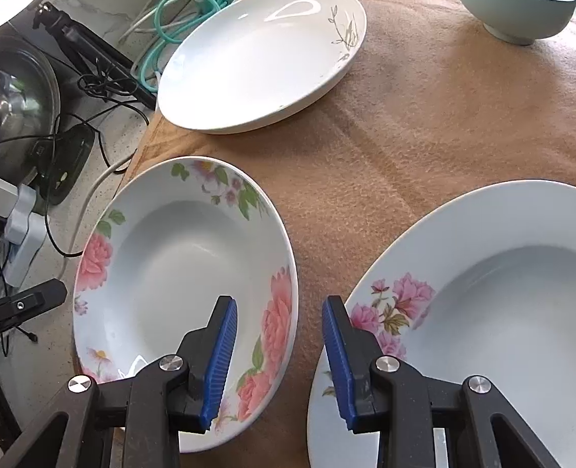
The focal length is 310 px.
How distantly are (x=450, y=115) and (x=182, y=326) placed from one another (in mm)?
215

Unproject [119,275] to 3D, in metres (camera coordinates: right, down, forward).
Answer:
(-0.125, 0.032, 0.206)

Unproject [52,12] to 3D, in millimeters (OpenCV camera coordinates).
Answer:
(-266, -250, 208)

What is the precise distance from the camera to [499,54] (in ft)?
0.533

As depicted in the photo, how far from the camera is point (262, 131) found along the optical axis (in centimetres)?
21.3

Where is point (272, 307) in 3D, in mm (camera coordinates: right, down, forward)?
(-7, 35, 147)

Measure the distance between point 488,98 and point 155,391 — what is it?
225mm

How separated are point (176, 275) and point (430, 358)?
16.2 cm

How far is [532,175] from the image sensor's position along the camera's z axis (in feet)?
0.444

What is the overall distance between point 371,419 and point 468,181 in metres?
0.139

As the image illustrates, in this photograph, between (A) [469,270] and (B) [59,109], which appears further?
(B) [59,109]

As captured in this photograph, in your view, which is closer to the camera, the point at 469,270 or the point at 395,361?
the point at 395,361

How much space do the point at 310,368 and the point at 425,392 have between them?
0.310ft

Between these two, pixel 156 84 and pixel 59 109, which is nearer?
pixel 156 84

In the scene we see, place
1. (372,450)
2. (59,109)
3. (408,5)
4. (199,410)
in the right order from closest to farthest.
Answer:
(199,410) < (372,450) < (408,5) < (59,109)

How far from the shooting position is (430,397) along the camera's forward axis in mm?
70

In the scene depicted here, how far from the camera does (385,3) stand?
8.65 inches

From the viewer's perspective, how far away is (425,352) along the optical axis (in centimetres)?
12.5

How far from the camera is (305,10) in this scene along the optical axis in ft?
0.745

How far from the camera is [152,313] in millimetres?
198

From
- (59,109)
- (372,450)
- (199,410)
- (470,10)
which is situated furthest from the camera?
(59,109)

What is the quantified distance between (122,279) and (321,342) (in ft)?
0.493

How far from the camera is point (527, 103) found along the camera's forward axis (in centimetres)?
14.5
